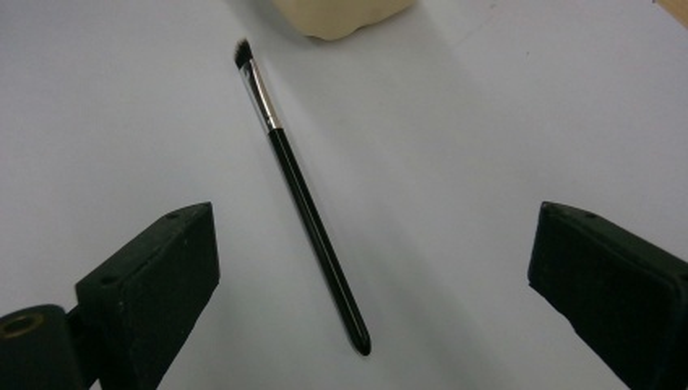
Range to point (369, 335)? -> approximately 0.140 m
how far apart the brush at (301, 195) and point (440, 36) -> approximately 0.122 m
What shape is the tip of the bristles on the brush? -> The bristles are cut at a slant, giving the tip an angled shape.
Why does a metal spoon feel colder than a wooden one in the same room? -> Metal conducts heat away from your hand faster than wood does.
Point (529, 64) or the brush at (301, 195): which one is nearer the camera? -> the brush at (301, 195)
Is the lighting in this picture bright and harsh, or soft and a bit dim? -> Soft and a bit dim
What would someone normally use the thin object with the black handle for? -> It is a small brush, normally used for applying makeup or similar fine brushwork.
